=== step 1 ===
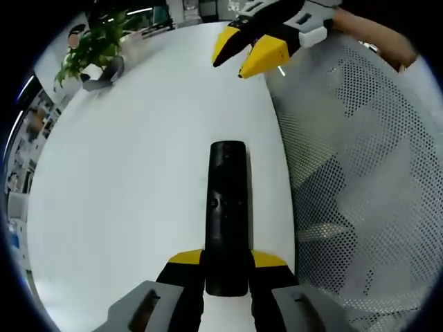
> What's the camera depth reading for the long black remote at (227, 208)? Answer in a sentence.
In camera coordinates, the long black remote at (227, 208) has a depth of 12.0 cm.
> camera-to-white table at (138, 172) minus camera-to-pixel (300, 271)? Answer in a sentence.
Depth-wise, the white table at (138, 172) exceeds pixel (300, 271) by 4.3 cm.
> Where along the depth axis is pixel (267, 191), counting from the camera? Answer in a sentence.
In this image, the depth of pixel (267, 191) is roughly 14.7 cm.
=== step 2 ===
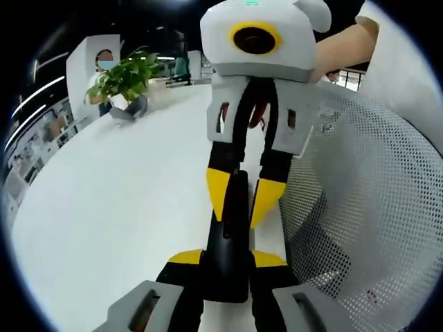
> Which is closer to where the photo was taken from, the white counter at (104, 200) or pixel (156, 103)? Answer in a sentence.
Of the white counter at (104, 200) and pixel (156, 103), the one in front from the camera's view is the white counter at (104, 200).
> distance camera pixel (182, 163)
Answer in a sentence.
The depth of pixel (182, 163) is 23.5 cm.
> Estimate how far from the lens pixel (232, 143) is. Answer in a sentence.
Measured from the camera, pixel (232, 143) is 11.2 cm away.
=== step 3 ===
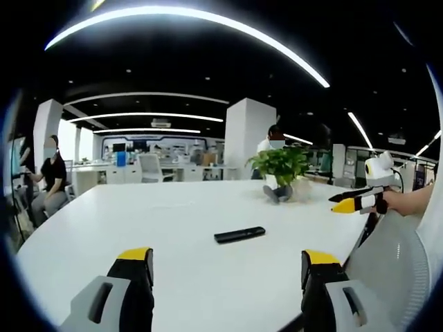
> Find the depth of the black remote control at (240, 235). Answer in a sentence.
The depth of the black remote control at (240, 235) is 37.9 cm.
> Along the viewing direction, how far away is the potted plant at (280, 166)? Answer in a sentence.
The distance between the lens and the potted plant at (280, 166) is 77.4 cm.
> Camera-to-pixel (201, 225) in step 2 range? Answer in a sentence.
Measured from the camera, pixel (201, 225) in step 2 is 15.2 cm away.
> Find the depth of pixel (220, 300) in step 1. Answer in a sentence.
The z-distance from the camera to pixel (220, 300) in step 1 is 10.6 cm.
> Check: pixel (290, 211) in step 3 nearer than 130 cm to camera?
yes
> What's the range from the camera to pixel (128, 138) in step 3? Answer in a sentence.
Pixel (128, 138) in step 3 is at a depth of 420.7 cm.
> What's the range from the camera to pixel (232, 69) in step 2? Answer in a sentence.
Seen from the camera, pixel (232, 69) in step 2 lies at a depth of 8.7 cm.
